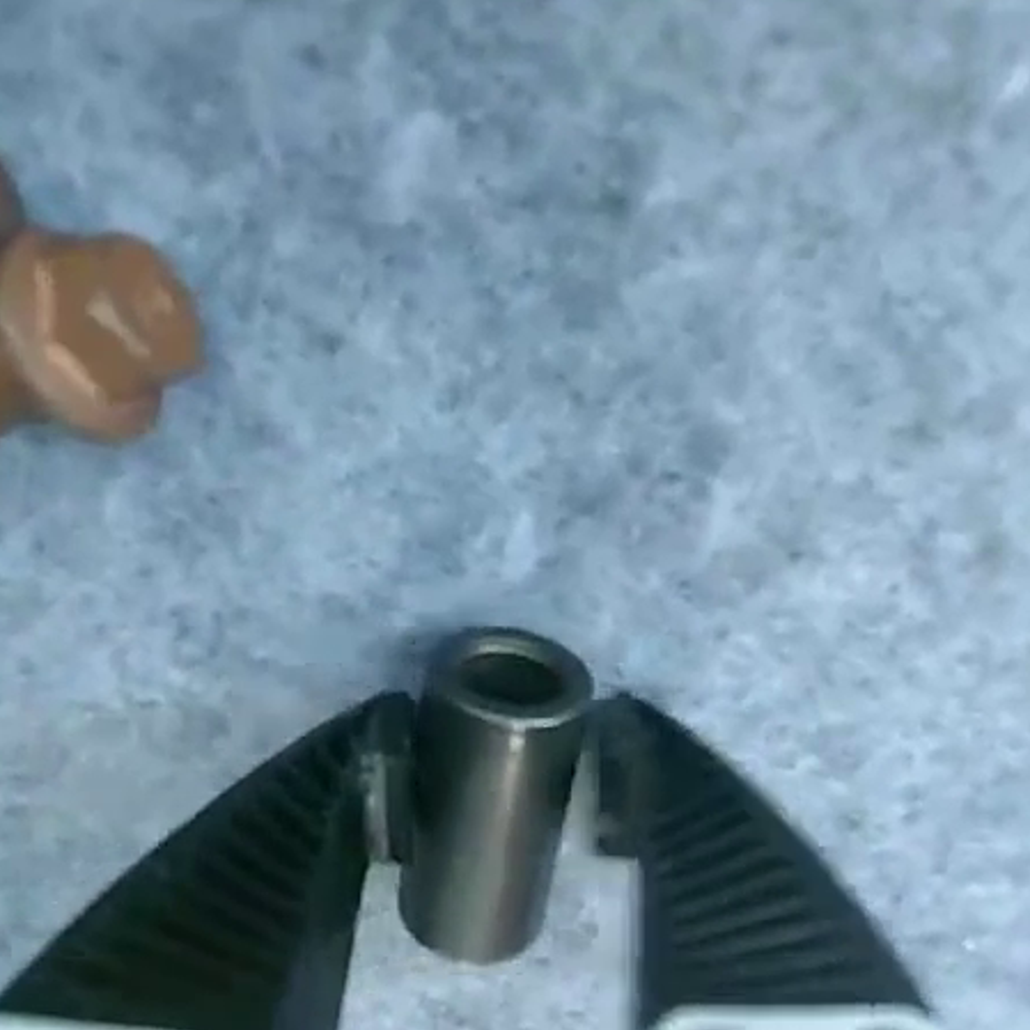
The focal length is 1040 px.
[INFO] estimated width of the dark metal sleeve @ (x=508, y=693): 0.6 inches.
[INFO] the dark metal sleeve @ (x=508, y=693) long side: 1.4 inches.
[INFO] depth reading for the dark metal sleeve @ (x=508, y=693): 4.3 inches.
